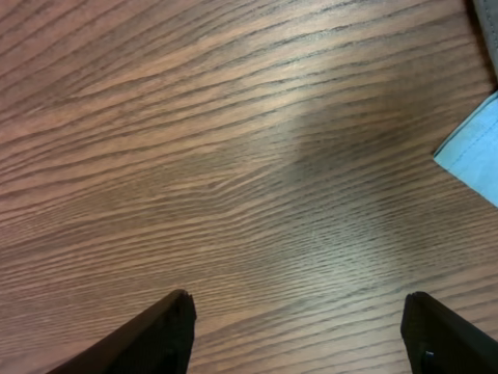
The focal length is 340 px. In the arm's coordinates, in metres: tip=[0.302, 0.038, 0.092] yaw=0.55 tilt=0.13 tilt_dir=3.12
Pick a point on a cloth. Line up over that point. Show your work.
Cloth: at (477, 155)
Where the gripper would land: (318, 185)
Gap right in the image ~ 0.080 m
Gap up in the image ~ 0.021 m
Image right, in the arm's axes = (cos(yaw), sin(yaw)) = (cos(0.55), sin(0.55)) = (0.853, 0.523)
Image up, in the arm's axes = (-sin(yaw), cos(yaw)) = (-0.523, 0.853)
Move = gap right * image right + gap up * image up = 0.080 * (0.853, 0.523) + 0.021 * (-0.523, 0.853) = (0.057, 0.060) m
Target = tip + move = (0.302, 0.038) + (0.057, 0.060) = (0.359, 0.098) m
Distance to move = sqrt(0.057**2 + 0.060**2) = 0.083 m
Lined up before the move (within 0.02 m)? 0.083 >= 0.02, so no
